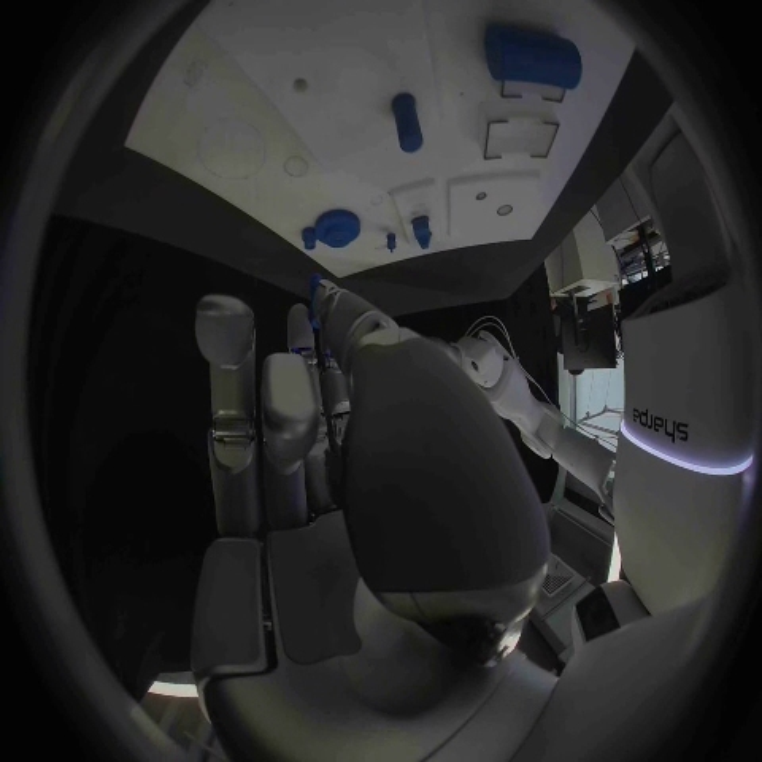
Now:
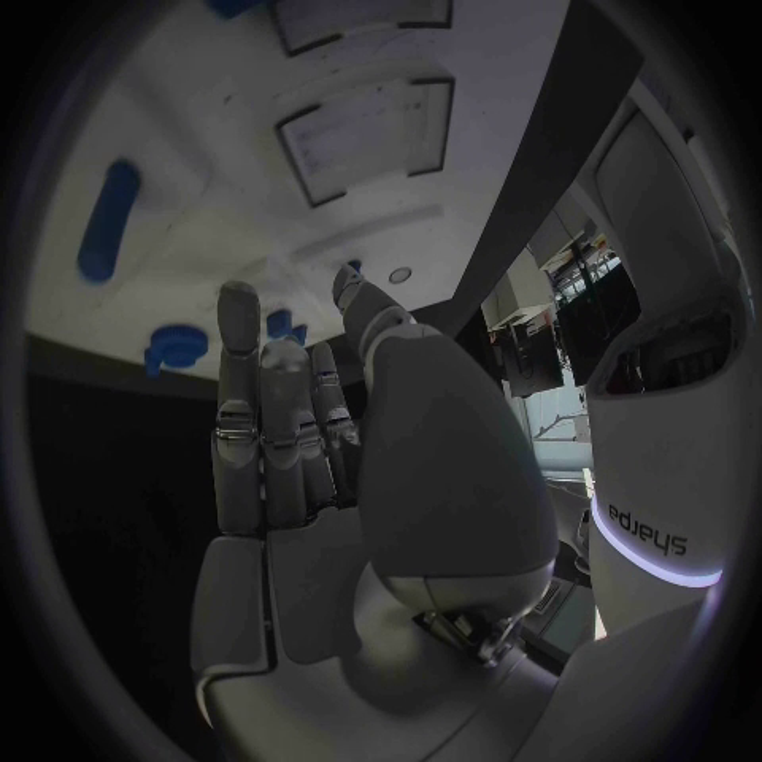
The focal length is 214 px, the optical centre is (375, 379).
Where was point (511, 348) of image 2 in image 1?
[571, 319]
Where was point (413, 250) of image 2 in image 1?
[517, 195]
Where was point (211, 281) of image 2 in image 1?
[393, 182]
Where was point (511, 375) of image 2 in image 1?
[567, 348]
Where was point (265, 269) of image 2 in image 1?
[431, 184]
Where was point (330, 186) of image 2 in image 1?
[495, 151]
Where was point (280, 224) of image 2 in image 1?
[453, 160]
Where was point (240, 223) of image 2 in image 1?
[434, 152]
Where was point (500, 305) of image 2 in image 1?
[565, 269]
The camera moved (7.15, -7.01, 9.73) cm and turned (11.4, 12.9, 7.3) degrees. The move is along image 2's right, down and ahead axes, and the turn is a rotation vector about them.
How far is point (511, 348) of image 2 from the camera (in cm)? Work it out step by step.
Same point in image 1: (571, 319)
Lens distortion: too large to triangulate
Depth by eye ≈ 147.3 cm
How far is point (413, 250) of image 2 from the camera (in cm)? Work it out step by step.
Same point in image 1: (517, 195)
Lens distortion: too large to triangulate
Depth by eye ≈ 16.0 cm
